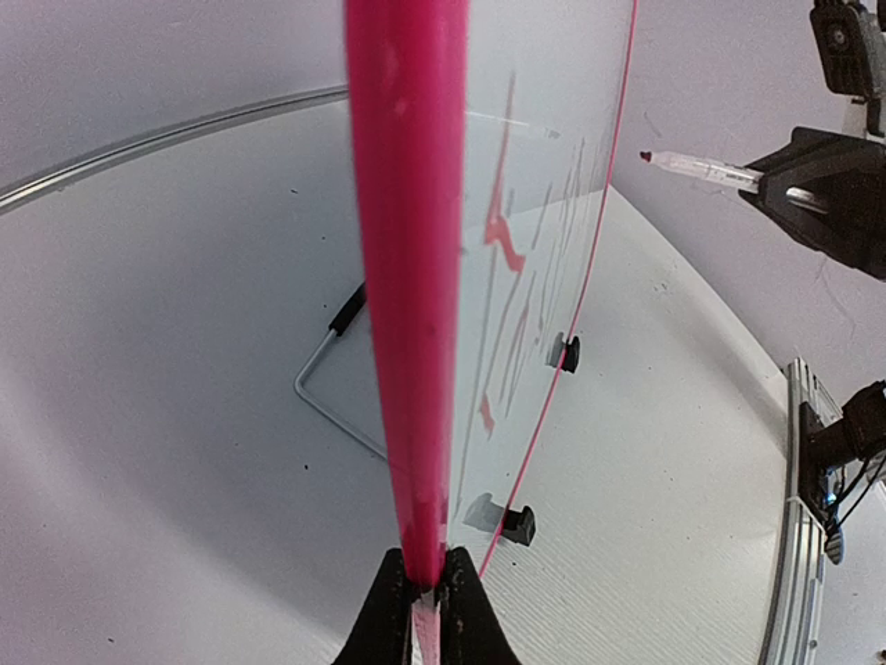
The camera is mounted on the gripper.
**Question:** How much lateral travel brings the tool tip in line with the marker at pixel (742,179)? A rough figure will do. Reply in plain English.
**Answer:** In the left-right direction, the marker at pixel (742,179) is displaced from the claw by 0.14 metres to the right.

**Question:** Along the gripper's pointing direction, how far is the fingertip plane from the marker at pixel (742,179)? A rough figure will do. Reply in plain English.
**Answer:** The gripper's remaining advance to be level with the marker at pixel (742,179) is 0.12 metres.

